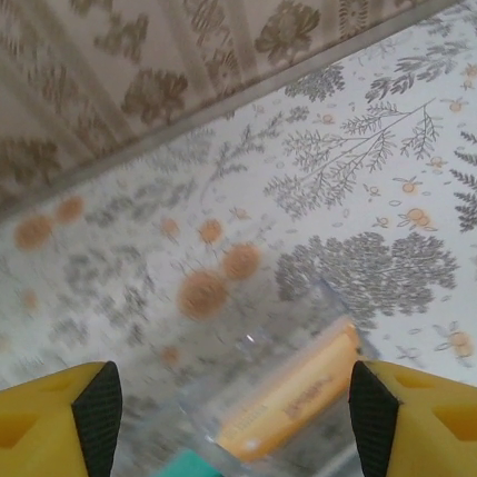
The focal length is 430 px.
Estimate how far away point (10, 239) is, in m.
0.413
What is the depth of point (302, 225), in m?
0.353
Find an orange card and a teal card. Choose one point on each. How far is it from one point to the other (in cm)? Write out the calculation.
Orange card: pixel (295, 395), depth ≈ 21.8 cm
Teal card: pixel (184, 473), depth ≈ 22.0 cm
Gap in the image plane ≈ 7.0 cm
Depth gap = 22.0 − 21.8 = 0.2 cm
Straight-line distance = √(gap in the image plane² + depth gap²) = √(7.0² + 0.2²) = 7.0 cm
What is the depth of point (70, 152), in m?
0.431
